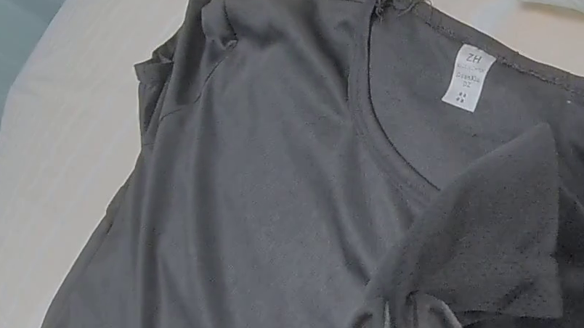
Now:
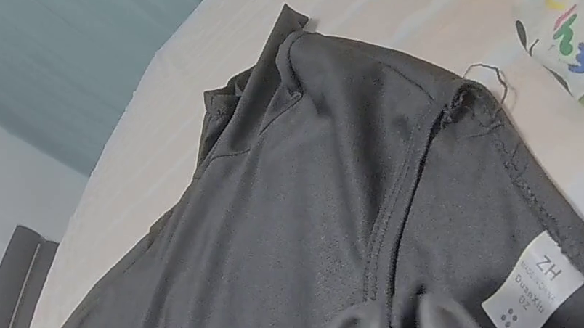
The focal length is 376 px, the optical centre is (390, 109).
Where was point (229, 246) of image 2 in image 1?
[212, 172]
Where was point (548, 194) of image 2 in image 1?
[459, 28]
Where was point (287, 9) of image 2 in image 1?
out of view
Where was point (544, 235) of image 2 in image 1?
[465, 46]
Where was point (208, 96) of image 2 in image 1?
[139, 68]
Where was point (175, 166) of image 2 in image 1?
[104, 155]
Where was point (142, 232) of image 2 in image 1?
[88, 230]
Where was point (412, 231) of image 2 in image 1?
[378, 82]
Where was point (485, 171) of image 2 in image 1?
[415, 32]
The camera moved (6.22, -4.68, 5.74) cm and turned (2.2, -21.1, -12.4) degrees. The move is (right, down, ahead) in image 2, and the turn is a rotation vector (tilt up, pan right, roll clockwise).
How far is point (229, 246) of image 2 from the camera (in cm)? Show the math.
Match in image 1: (212, 172)
Lens distortion: too large to triangulate
Depth by eye ≈ 20.8 cm
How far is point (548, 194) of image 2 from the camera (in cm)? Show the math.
Match in image 1: (459, 28)
Lens distortion: too large to triangulate
Depth by eye ≈ 11.3 cm
